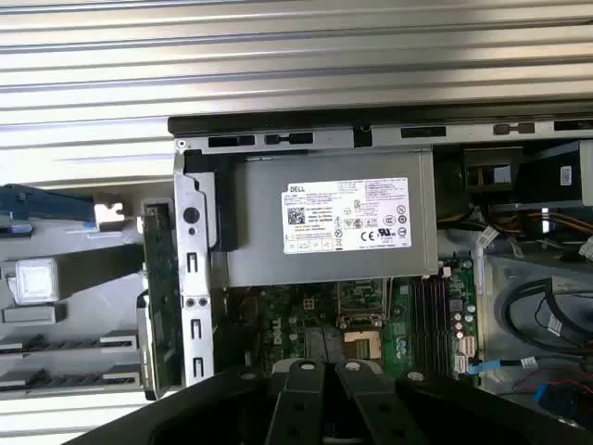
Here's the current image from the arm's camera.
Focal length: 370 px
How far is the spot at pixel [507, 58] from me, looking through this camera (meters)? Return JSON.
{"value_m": 0.37}
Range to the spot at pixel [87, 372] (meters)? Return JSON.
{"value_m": 0.37}
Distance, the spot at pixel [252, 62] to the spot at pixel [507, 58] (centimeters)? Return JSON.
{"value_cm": 26}
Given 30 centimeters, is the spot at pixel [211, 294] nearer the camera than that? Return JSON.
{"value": true}
